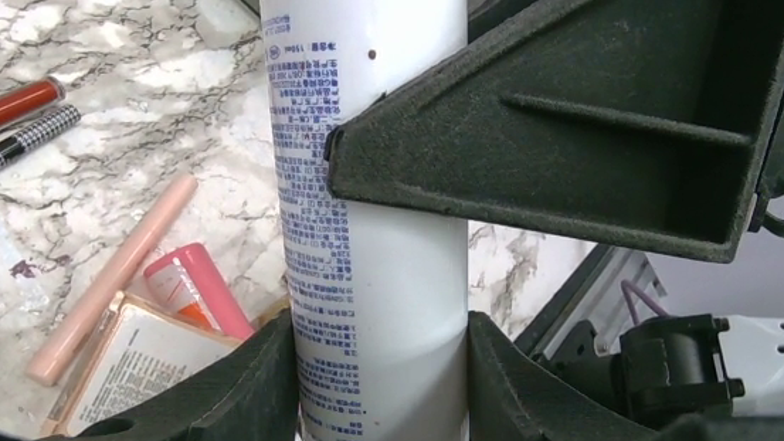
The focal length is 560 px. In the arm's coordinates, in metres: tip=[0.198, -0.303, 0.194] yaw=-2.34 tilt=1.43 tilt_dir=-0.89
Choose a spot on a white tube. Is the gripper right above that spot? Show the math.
White tube: pixel (363, 4)
Spot straight below the gripper: (384, 324)
Gap right in the image ~ -0.051 m
Gap up in the image ~ 0.030 m
Image right, in the arm's axes = (cos(yaw), sin(yaw)) = (cos(-2.34), sin(-2.34)) = (-0.696, -0.718)
Image up, in the arm's axes = (-sin(yaw), cos(yaw)) = (0.718, -0.696)
Move = gap right * image right + gap up * image up = -0.051 * (-0.696, -0.718) + 0.030 * (0.718, -0.696) = (0.057, 0.016) m
Goal = tip + move = (0.198, -0.303) + (0.057, 0.016) = (0.255, -0.287) m
Distance to move = sqrt(0.057**2 + 0.016**2) = 0.059 m
Lined up (within 0.02 m)? 0.059 >= 0.02, so no
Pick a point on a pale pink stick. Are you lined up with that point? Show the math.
Pale pink stick: pixel (54, 359)
Spot straight below the gripper: (384, 324)
Gap right in the image ~ -0.048 m
Gap up in the image ~ 0.021 m (measured in the arm's xy plane; from this camera angle, the point appears below the landing spot)
Image right, in the arm's axes = (cos(yaw), sin(yaw)) = (cos(-2.34), sin(-2.34)) = (-0.696, -0.718)
Image up, in the arm's axes = (-sin(yaw), cos(yaw)) = (0.718, -0.696)
Move = gap right * image right + gap up * image up = -0.048 * (-0.696, -0.718) + 0.021 * (0.718, -0.696) = (0.048, 0.020) m
Goal = tip + move = (0.198, -0.303) + (0.048, 0.020) = (0.246, -0.283) m
Distance to move = sqrt(0.048**2 + 0.020**2) = 0.052 m
Lined up (within 0.02 m)? 0.052 >= 0.02, so no
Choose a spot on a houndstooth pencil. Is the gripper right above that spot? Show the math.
Houndstooth pencil: pixel (60, 119)
Spot straight below the gripper: (384, 324)
Gap right in the image ~ -0.078 m
Gap up in the image ~ 0.137 m
Image right, in the arm's axes = (cos(yaw), sin(yaw)) = (cos(-2.34), sin(-2.34)) = (-0.696, -0.718)
Image up, in the arm's axes = (-sin(yaw), cos(yaw)) = (0.718, -0.696)
Move = gap right * image right + gap up * image up = -0.078 * (-0.696, -0.718) + 0.137 * (0.718, -0.696) = (0.153, -0.039) m
Goal = tip + move = (0.198, -0.303) + (0.153, -0.039) = (0.351, -0.342) m
Distance to move = sqrt(0.153**2 + (-0.039)**2) = 0.158 m
Lined up (within 0.02 m)? 0.158 >= 0.02, so no
